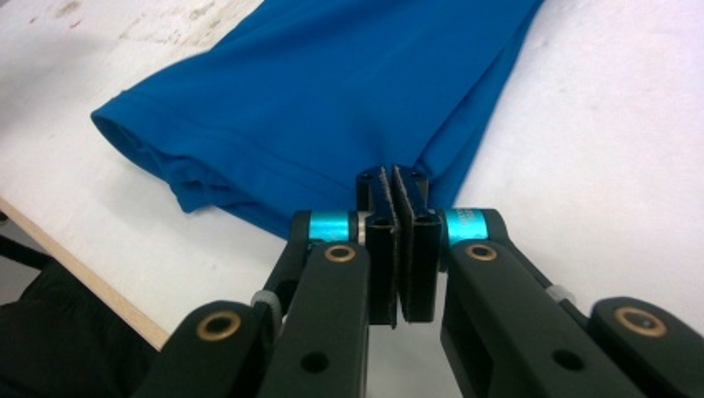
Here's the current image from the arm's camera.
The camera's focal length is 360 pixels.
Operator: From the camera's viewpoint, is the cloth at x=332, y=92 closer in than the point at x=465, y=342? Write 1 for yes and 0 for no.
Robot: 0
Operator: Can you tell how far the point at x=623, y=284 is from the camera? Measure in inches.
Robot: 3.8 in.
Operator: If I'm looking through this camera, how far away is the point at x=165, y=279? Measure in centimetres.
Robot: 14.4 cm.
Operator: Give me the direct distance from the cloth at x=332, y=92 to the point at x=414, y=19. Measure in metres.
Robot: 0.055 m.
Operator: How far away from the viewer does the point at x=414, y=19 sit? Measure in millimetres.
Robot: 170 mm.
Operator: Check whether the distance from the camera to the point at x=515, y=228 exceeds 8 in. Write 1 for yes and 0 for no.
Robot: 0
